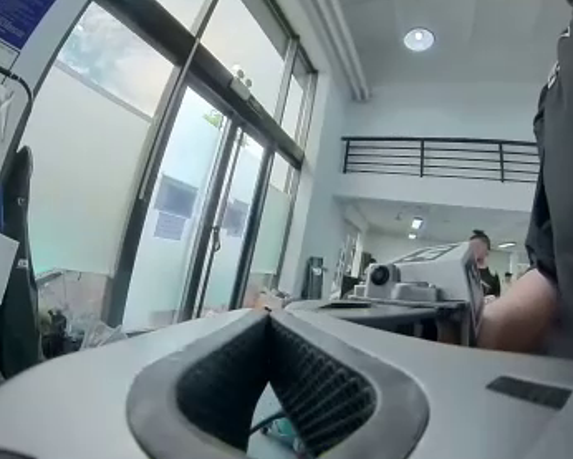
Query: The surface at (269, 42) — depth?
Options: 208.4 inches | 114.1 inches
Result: 114.1 inches
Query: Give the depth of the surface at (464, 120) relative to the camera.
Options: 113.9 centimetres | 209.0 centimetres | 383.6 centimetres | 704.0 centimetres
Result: 383.6 centimetres
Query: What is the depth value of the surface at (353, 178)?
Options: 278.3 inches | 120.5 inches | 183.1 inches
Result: 183.1 inches
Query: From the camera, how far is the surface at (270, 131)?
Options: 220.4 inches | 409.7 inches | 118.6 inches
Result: 118.6 inches
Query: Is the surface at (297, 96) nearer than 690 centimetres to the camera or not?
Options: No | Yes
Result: Yes
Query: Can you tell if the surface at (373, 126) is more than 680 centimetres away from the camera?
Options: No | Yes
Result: No
